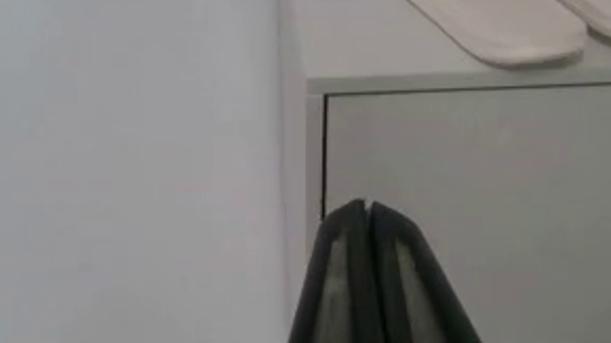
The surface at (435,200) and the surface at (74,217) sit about 19.0 inches from each other.
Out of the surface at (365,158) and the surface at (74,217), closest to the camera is the surface at (365,158).
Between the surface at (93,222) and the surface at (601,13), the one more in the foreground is the surface at (601,13).
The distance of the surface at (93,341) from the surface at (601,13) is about 28.6 inches.
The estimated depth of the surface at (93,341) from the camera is 35.0 inches.
